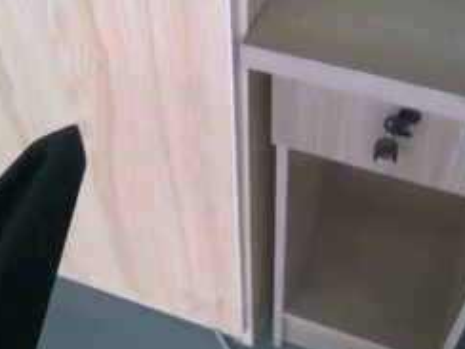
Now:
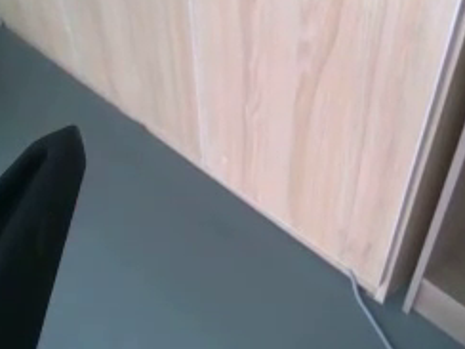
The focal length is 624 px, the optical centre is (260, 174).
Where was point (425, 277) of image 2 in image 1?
[286, 311]
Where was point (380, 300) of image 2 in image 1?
[249, 343]
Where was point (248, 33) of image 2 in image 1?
[19, 121]
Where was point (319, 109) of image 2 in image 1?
[123, 183]
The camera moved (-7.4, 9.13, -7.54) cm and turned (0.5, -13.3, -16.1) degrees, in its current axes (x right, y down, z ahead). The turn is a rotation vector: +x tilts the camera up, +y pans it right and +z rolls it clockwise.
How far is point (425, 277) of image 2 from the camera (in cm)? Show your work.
In image 1: (286, 311)
Lens distortion: small
With the camera's turn undone = (286, 311) rotated by (-0.5, 13.3, 16.1) degrees = (391, 343)
Shift in y = 343 - 277 = 66 px
Pixels from centre = 343 - 174 = 169 px
Depth = (focal length * move down - pixels from centre * move ahead) / shift = (624 * 9.13 - 169 * (-7.54)) / 66 = (5697.12 - (-1274.26)) / 66 = 6971.38 / 66 = 105.6 cm
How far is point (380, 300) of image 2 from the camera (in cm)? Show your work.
In image 1: (249, 343)
Lens distortion: small
With the camera's turn undone = (249, 343) rotated by (-0.5, 13.3, 16.1) degrees = (345, 362)
Shift in y = 362 - 300 = 62 px
Pixels from centre = 362 - 174 = 188 px
Depth = (focal length * move down - pixels from centre * move ahead) / shift = (624 * 9.13 - 188 * (-7.54)) / 62 = (5697.12 - (-1417.52)) / 62 = 7114.64 / 62 = 114.8 cm
